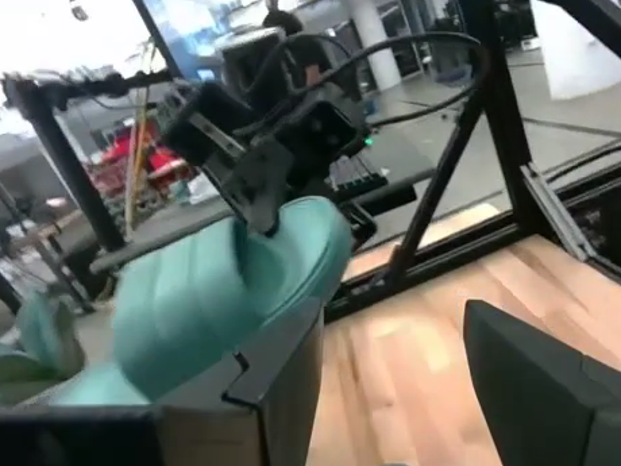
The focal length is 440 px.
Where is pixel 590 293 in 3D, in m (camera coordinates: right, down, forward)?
(0.317, 0.069, 0.463)

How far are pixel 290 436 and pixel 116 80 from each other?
115.4 centimetres

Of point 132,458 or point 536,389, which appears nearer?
point 132,458

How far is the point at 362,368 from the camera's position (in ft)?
1.744

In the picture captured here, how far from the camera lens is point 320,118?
13.50 inches

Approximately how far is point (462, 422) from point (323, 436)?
5.86 inches

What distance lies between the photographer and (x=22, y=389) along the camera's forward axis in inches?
20.01

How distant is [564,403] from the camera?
60 millimetres

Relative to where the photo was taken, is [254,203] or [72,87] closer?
[254,203]

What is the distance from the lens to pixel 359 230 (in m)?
0.384

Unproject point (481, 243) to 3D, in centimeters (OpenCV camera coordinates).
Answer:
(25.5, 1.6, 63.2)

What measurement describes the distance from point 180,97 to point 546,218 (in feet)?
1.671

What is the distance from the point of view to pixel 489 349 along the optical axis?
86 millimetres

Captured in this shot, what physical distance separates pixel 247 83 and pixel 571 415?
1.195ft

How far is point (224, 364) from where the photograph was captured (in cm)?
7.1

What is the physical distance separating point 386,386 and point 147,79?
94.9 centimetres

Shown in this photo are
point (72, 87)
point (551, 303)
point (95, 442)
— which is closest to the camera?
point (95, 442)

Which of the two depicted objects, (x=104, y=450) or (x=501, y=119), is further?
(x=501, y=119)

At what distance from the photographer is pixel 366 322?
61.9 centimetres

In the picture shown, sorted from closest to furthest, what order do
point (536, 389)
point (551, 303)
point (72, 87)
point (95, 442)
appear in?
1. point (95, 442)
2. point (536, 389)
3. point (551, 303)
4. point (72, 87)

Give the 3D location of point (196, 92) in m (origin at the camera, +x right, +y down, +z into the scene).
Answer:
(-0.077, -0.096, 0.309)

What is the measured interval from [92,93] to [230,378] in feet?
3.698

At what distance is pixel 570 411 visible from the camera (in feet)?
0.193
